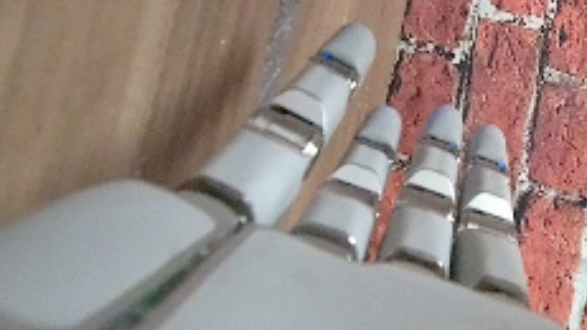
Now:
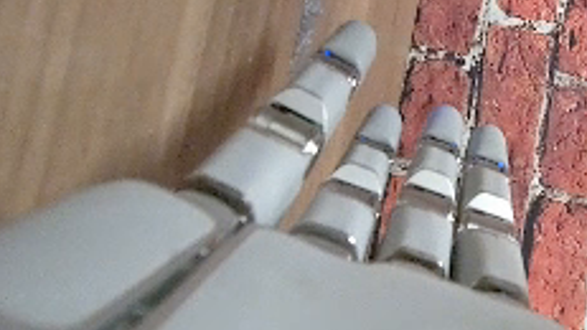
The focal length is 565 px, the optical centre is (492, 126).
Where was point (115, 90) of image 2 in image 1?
[73, 67]
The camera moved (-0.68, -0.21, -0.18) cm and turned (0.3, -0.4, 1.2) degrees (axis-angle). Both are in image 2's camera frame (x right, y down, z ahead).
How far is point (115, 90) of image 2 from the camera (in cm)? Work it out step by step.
Same point in image 1: (73, 67)
Lens distortion: small
Without the rotation = (73, 67) rotated by (-0.3, 0.4, -1.2) degrees = (78, 79)
Parallax in x = 78 - 115 = -37 px
Pixels from centre = 78 - 492 = -414 px
Depth = (focal length * move right - pixels from centre * move ahead) / parallax = (565 * (-0.68) - (-414) * (-0.18)) / (-37) = (-384.2 - 74.52) / (-37) = -458.72 / (-37) = 12.4 cm
